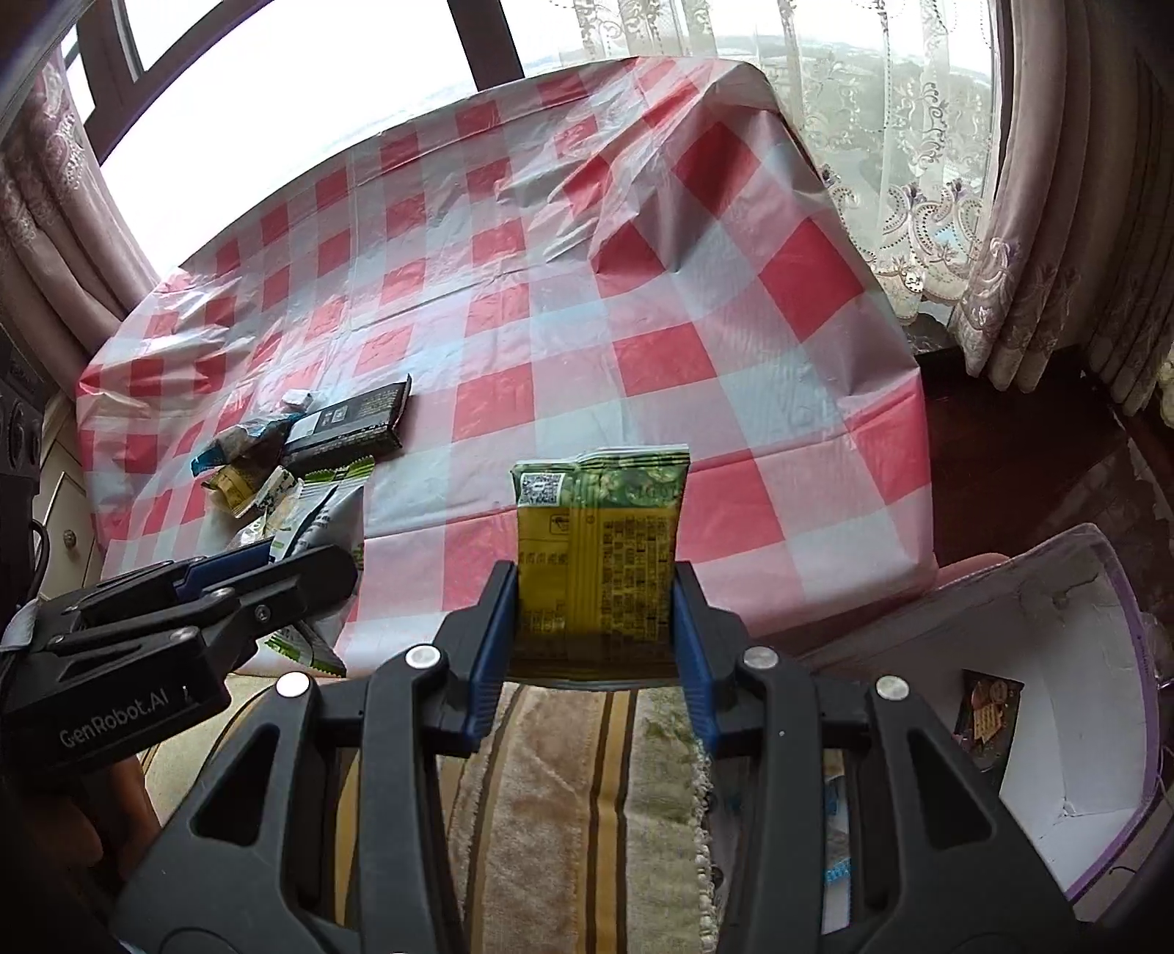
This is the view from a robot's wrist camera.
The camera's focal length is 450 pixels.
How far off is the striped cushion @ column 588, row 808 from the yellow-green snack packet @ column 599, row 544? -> About 9.3 centimetres, straight-line.
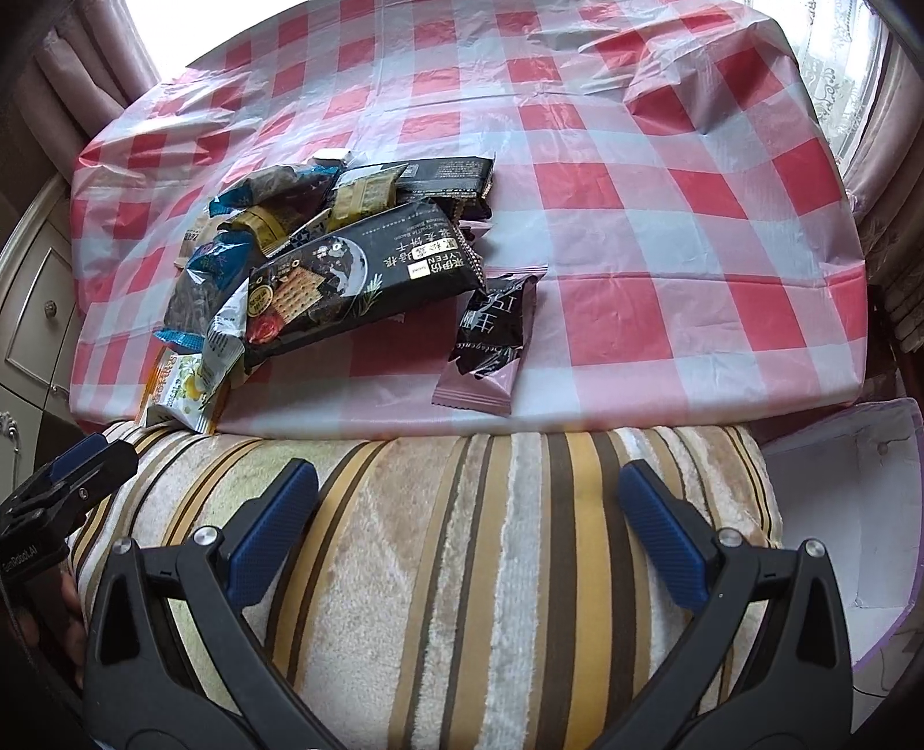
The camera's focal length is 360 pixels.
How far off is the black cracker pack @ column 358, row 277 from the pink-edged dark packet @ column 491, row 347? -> About 7.0 centimetres, straight-line.
